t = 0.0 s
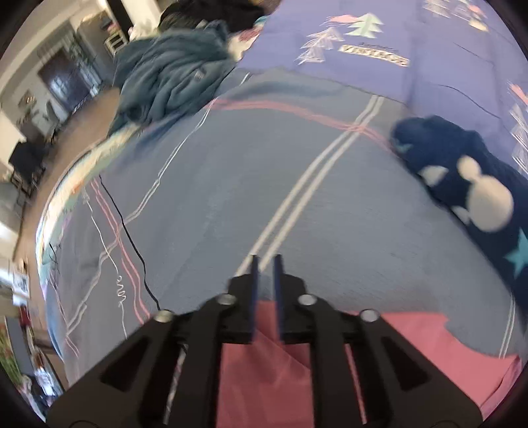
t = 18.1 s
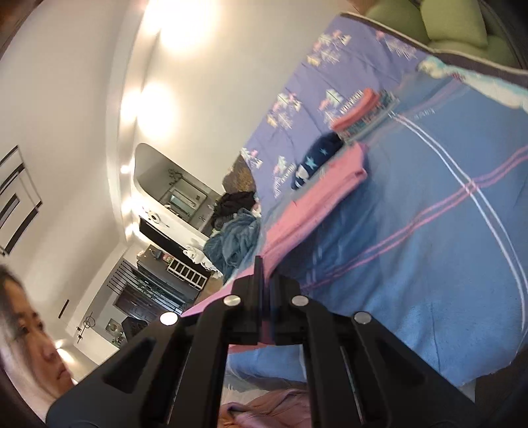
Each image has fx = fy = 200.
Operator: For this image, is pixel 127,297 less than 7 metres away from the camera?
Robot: yep
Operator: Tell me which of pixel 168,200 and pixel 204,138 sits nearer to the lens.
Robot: pixel 204,138
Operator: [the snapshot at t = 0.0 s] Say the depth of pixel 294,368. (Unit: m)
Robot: roughly 0.101 metres
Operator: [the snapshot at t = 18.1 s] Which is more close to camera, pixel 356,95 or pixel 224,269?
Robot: pixel 356,95
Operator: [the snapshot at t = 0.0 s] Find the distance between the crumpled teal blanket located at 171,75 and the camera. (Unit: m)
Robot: roughly 0.402 metres
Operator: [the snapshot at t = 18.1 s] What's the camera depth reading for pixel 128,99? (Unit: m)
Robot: roughly 1.631 metres
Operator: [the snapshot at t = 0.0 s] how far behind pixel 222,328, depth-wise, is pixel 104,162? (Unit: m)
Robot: roughly 0.398 metres
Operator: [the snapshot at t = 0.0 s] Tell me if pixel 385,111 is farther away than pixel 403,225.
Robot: yep
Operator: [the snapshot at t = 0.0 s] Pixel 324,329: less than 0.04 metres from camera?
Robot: nope
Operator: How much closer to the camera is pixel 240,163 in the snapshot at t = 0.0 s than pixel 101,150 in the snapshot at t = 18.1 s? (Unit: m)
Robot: 1.909 metres
